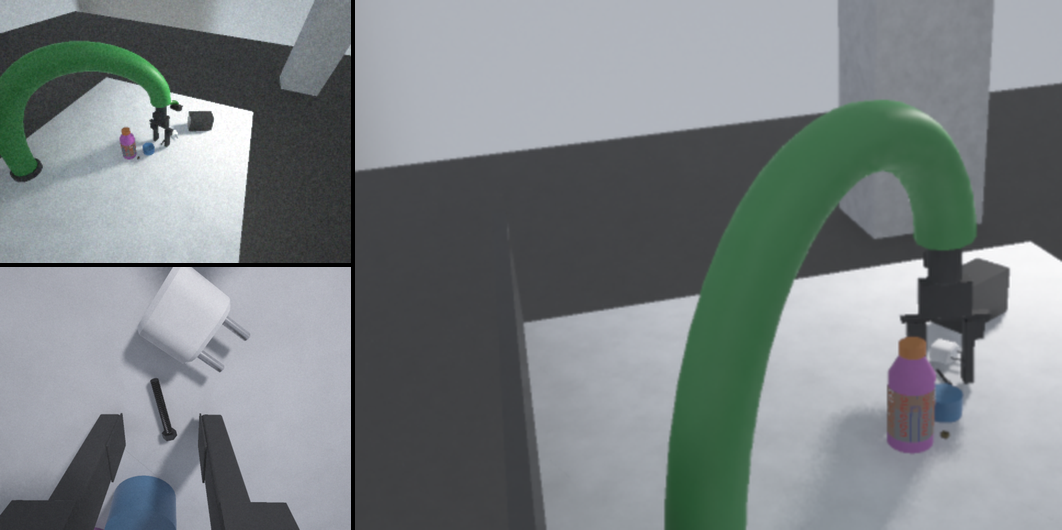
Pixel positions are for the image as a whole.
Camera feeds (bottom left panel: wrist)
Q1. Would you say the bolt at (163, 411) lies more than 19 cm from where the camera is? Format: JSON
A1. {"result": false}

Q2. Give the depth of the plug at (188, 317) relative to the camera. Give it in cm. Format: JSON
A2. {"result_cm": 9.7}

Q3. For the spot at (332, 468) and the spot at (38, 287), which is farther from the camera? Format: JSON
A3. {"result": "spot at (332, 468)"}

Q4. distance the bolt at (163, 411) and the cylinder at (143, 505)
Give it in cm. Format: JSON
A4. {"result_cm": 5.9}

